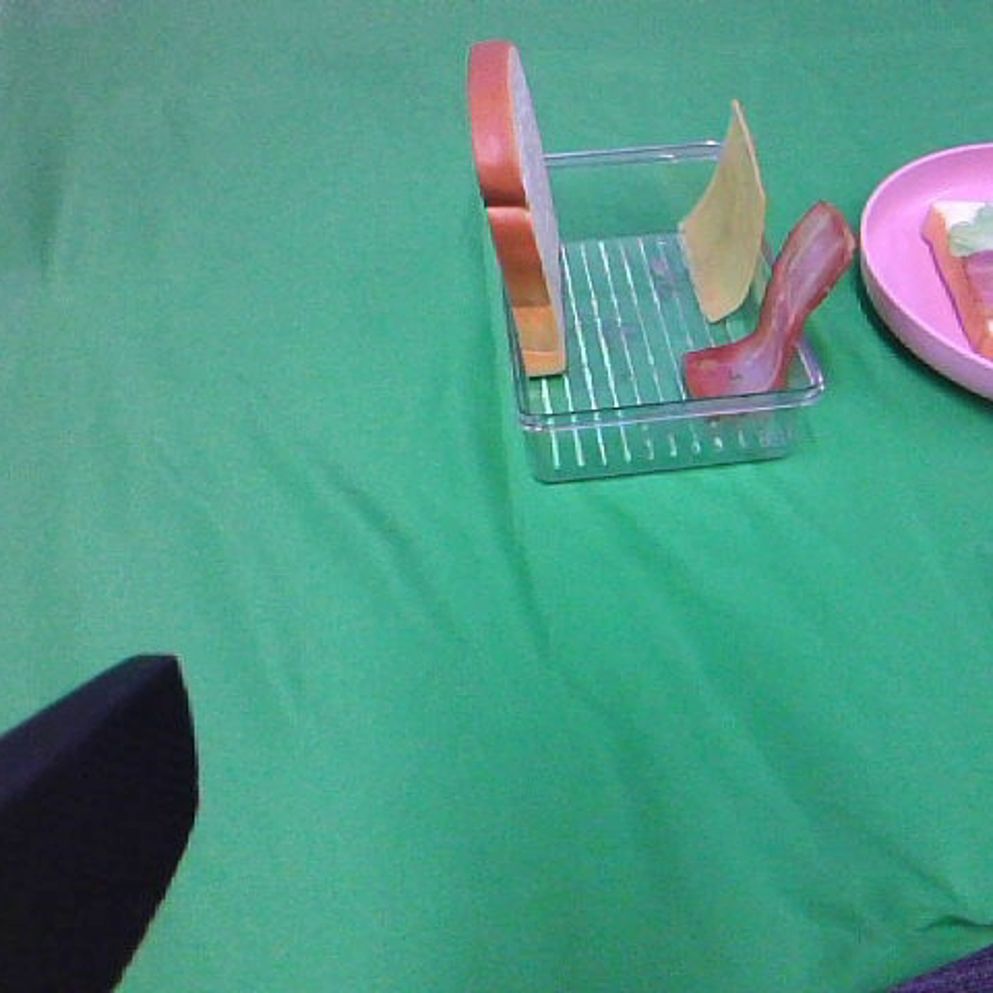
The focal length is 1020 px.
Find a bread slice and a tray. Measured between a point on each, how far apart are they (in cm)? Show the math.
Bread slice: pixel (505, 129), depth ≈ 41.0 cm
Tray: pixel (619, 414), depth ≈ 43.4 cm
Offset across the image ≈ 12.3 cm
Depth offset = 43.4 - 41.0 = 2.4 cm
Distance = √(offset across the image² + depth offset²) = √(12.3² + 2.4²) = 12.5 cm
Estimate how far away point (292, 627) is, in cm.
41.5
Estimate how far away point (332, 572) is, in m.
0.432
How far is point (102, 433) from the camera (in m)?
0.480
